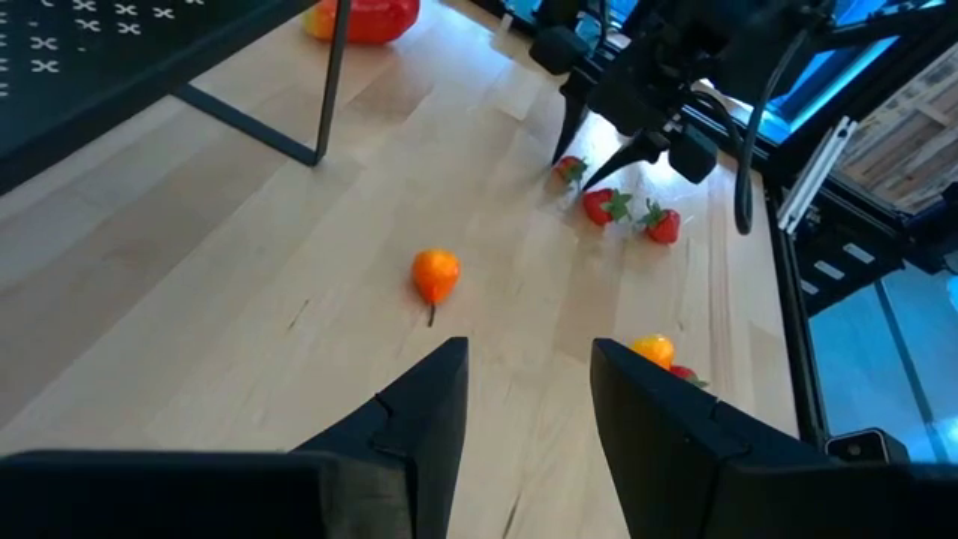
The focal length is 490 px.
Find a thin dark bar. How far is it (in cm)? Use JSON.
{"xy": [198, 98], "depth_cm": 35.7}
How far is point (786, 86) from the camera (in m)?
0.324
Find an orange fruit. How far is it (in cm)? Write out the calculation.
Pixel: (653, 346)
Opposite edges: (640, 339), (673, 357)
Span in the image = √((673 − 640)² + (357 − 339)²) = 38 px
Actual span ≈ 2.7 cm
Distance = focal length × actual span / span in the image = 490 × 2.7 / 38 = 34.8 cm
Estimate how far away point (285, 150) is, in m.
0.361
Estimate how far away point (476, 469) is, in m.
0.282
